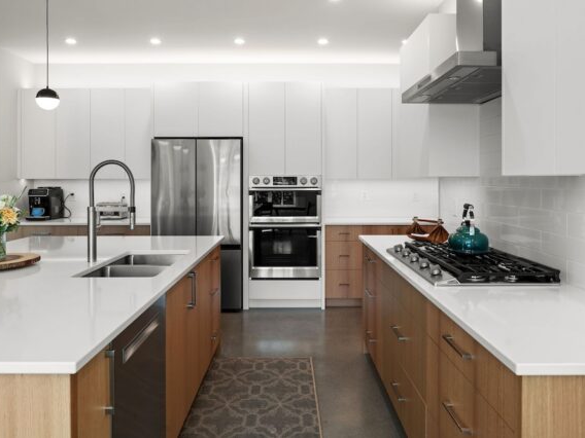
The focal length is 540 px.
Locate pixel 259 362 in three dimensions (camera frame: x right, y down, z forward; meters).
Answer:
(-0.24, 1.05, 3.95)

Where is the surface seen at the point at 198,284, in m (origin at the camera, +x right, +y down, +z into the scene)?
(-0.54, 0.38, 3.11)

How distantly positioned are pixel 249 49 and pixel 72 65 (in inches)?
87.3

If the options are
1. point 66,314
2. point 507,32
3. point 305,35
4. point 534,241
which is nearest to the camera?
point 66,314

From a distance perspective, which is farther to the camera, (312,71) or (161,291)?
(312,71)

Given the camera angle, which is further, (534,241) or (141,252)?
(141,252)

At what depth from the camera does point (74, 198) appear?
256 inches

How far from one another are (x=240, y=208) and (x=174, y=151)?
2.92 ft

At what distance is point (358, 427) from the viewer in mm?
2926

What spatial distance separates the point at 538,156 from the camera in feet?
6.09

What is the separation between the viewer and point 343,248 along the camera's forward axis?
5736mm

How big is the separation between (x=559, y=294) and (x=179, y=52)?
505 centimetres

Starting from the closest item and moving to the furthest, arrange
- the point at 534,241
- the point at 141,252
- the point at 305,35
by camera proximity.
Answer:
the point at 534,241 < the point at 141,252 < the point at 305,35

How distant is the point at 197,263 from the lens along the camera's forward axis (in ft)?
9.89

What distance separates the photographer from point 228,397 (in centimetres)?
330

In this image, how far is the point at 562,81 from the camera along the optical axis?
1.68 meters

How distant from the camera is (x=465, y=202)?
367 centimetres

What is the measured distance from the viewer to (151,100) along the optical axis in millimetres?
5763

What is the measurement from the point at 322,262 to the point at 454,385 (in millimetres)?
3870

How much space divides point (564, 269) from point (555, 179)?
0.41 metres

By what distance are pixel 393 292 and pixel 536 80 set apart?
1.39 meters

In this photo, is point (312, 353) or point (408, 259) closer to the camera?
point (408, 259)

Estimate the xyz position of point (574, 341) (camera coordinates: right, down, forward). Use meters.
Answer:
(0.75, 0.33, 1.43)
